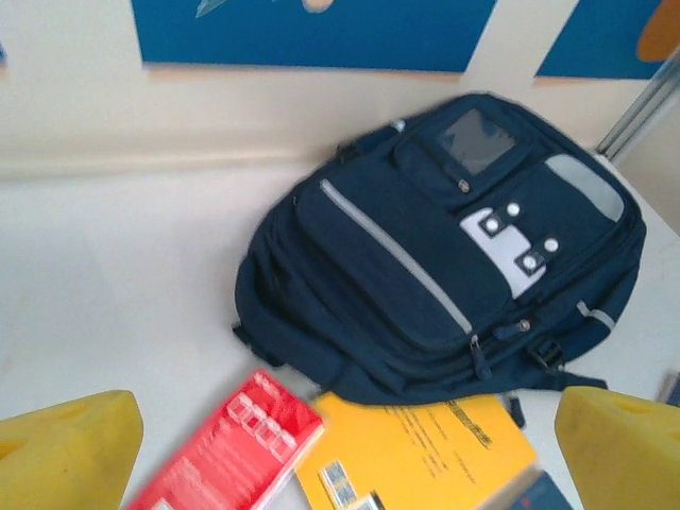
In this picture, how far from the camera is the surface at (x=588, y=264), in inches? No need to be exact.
Its depth is about 18 inches.
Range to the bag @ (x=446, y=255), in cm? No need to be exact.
Somewhere near 45 centimetres.
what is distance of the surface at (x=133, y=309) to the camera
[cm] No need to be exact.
Its depth is about 42 centimetres.
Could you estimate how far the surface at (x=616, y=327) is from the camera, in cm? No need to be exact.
52 centimetres or so.
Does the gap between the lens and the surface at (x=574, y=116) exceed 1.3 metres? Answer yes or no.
No
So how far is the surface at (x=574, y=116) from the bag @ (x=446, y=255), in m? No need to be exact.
Best guess: 0.47 metres.
